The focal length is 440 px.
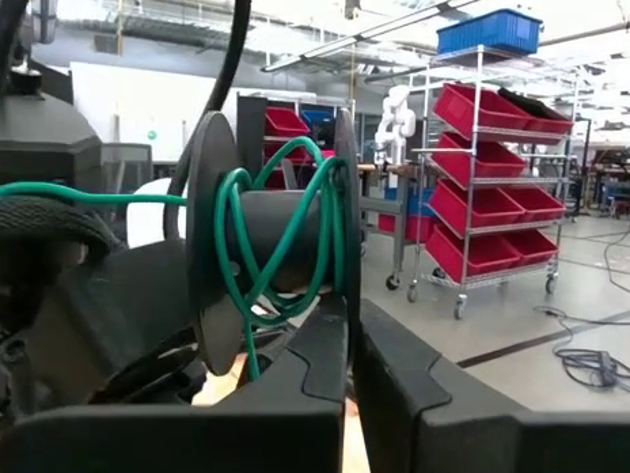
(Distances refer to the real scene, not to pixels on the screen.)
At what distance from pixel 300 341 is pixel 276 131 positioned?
4.683 meters

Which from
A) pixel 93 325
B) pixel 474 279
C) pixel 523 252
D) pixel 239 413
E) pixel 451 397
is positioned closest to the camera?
pixel 239 413

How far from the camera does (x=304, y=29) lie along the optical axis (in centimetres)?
513.0

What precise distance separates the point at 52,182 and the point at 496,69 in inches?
151.66

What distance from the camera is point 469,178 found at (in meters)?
2.865

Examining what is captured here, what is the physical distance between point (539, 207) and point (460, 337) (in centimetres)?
139.2

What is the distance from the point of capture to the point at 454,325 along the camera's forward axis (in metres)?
2.848

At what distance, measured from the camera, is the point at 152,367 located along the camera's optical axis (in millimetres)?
146

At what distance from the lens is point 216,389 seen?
21.14 inches

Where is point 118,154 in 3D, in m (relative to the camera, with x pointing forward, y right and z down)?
(3.540, -1.602, -0.670)

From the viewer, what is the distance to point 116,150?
11.584 feet

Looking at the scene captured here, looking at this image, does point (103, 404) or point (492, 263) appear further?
point (492, 263)

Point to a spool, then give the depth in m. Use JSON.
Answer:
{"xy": [266, 243], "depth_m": 0.120}

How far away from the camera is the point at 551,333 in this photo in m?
2.728

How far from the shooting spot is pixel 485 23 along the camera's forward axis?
2754 millimetres

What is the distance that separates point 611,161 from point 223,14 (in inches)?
189.62

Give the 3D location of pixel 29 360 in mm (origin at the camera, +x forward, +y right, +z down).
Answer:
(151, -101, 44)

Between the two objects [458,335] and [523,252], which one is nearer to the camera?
[458,335]
